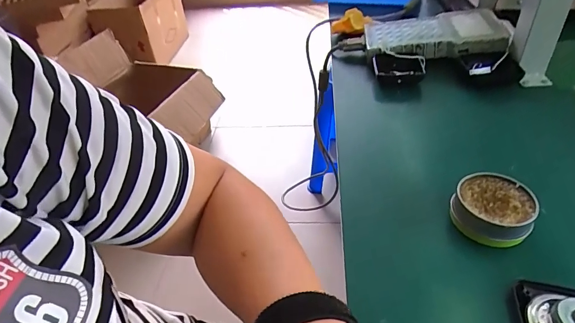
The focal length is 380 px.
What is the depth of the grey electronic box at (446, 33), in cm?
59.0
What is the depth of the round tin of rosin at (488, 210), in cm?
34.1
